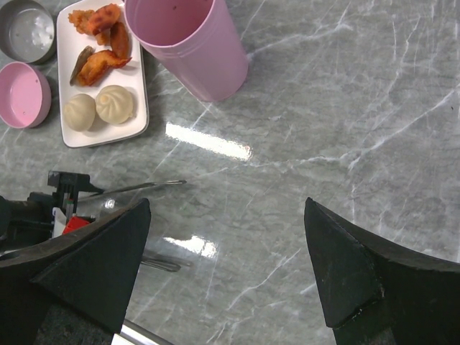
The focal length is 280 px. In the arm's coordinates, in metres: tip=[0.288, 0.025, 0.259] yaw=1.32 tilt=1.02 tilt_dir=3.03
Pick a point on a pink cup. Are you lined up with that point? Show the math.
Pink cup: at (200, 41)
Spot straight below the gripper: (275, 207)
Gap right in the picture ≈ -0.057 m
Gap up in the picture ≈ 0.166 m
Picture right, in the arm's axes = (cos(yaw), sin(yaw)) = (cos(1.32), sin(1.32)) = (0.248, 0.969)
Picture up, in the arm's axes = (-sin(yaw), cos(yaw)) = (-0.969, 0.248)
Move = gap right × picture right + gap up × picture up = -0.057 × (0.248, 0.969) + 0.166 × (-0.969, 0.248) = (-0.175, -0.014) m
Target = tip + move = (0.288, 0.025) + (-0.175, -0.014) = (0.113, 0.011) m
Distance to move = √((-0.175)² + (-0.014)²) = 0.176 m
Lined up (within 0.02 m)? 0.176 ≥ 0.02, so no
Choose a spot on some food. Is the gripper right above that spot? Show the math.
Food: at (113, 100)
Spot straight below the gripper: (275, 207)
Gap right in the picture ≈ -0.232 m
Gap up in the picture ≈ 0.158 m
Picture right, in the arm's axes = (cos(yaw), sin(yaw)) = (cos(1.32), sin(1.32)) = (0.248, 0.969)
Picture up, in the arm's axes = (-sin(yaw), cos(yaw)) = (-0.969, 0.248)
Move = gap right × picture right + gap up × picture up = -0.232 × (0.248, 0.969) + 0.158 × (-0.969, 0.248) = (-0.211, -0.186) m
Target = tip + move = (0.288, 0.025) + (-0.211, -0.186) = (0.077, -0.161) m
Distance to move = √((-0.211)² + (-0.186)²) = 0.281 m
Lined up (within 0.02 m)? 0.281 ≥ 0.02, so no
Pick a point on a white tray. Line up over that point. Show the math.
White tray: at (128, 77)
Spot straight below the gripper: (275, 207)
Gap right in the picture ≈ -0.231 m
Gap up in the picture ≈ 0.209 m
Picture right, in the arm's axes = (cos(yaw), sin(yaw)) = (cos(1.32), sin(1.32)) = (0.248, 0.969)
Picture up, in the arm's axes = (-sin(yaw), cos(yaw)) = (-0.969, 0.248)
Move = gap right × picture right + gap up × picture up = -0.231 × (0.248, 0.969) + 0.209 × (-0.969, 0.248) = (-0.260, -0.172) m
Target = tip + move = (0.288, 0.025) + (-0.260, -0.172) = (0.028, -0.147) m
Distance to move = √((-0.260)² + (-0.172)²) = 0.312 m
Lined up before the move (within 0.02 m)? 0.312 ≥ 0.02, so no
